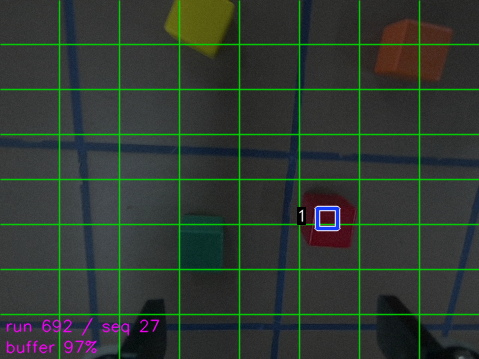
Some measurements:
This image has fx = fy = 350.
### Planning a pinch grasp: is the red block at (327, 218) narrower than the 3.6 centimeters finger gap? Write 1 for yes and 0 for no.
0

